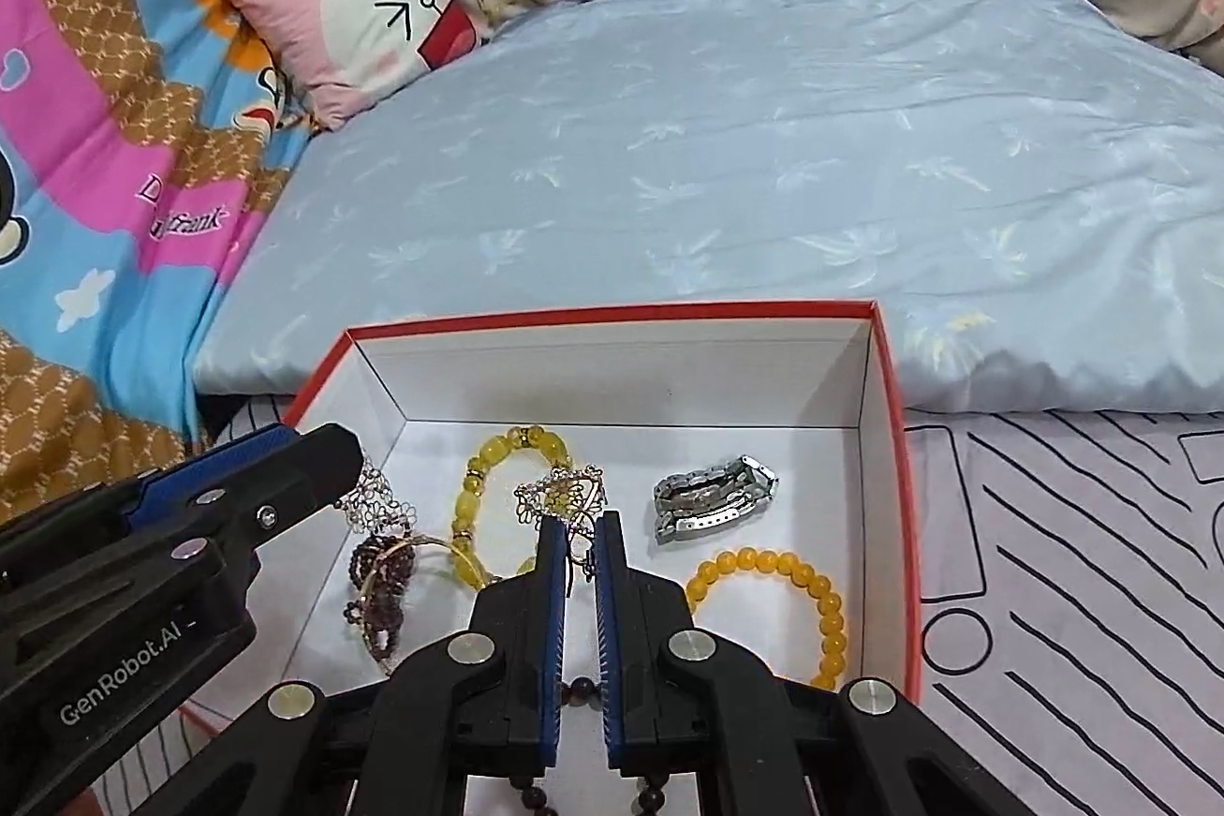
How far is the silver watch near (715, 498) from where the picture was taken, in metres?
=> 0.21
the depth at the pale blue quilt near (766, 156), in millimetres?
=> 330
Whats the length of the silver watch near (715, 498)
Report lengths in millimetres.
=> 47
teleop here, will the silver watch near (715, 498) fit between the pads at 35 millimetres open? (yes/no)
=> yes
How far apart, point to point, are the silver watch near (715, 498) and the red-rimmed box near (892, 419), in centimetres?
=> 8
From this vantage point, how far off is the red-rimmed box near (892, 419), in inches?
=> 6
